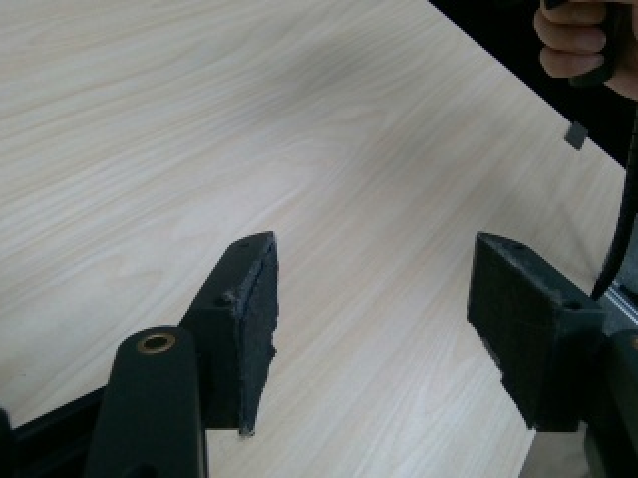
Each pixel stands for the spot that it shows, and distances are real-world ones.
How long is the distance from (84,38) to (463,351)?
0.34 metres

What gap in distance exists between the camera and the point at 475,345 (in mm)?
292

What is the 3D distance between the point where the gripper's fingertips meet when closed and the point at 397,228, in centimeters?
21.3

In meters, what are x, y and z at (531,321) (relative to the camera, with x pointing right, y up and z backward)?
(0.038, -0.015, -0.076)

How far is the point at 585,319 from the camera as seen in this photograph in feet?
0.22

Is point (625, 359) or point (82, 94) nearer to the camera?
point (625, 359)

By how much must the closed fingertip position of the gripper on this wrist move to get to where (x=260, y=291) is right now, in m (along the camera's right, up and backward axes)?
(-0.026, -0.003, 0.027)

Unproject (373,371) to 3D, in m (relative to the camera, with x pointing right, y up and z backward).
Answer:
(0.033, -0.080, -0.260)

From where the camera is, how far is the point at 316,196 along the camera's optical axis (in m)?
0.31

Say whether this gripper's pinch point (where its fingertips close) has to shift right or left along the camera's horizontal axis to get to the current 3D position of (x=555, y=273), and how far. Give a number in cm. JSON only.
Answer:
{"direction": "right", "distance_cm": 3.0}

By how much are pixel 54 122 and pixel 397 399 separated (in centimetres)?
27.0

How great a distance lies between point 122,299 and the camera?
0.23 m

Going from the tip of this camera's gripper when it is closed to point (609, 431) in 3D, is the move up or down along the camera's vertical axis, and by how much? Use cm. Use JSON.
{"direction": "down", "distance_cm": 2.2}

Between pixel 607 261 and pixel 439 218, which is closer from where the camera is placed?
pixel 439 218

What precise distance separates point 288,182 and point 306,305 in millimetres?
93

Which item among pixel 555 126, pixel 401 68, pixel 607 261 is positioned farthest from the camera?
pixel 555 126

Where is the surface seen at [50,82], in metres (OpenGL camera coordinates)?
(-0.174, 0.102, -0.287)

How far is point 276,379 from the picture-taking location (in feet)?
0.79

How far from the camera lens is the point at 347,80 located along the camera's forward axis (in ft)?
1.27

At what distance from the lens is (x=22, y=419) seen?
19.6cm

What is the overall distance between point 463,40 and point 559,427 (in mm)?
507

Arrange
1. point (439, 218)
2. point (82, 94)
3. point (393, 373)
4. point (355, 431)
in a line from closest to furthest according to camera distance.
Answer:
point (355, 431) < point (393, 373) < point (82, 94) < point (439, 218)

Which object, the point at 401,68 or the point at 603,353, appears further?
the point at 401,68

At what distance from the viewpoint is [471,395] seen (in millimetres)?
272

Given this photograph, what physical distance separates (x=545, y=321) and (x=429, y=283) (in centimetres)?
23.7

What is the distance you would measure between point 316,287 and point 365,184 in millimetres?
101

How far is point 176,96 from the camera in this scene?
315 millimetres
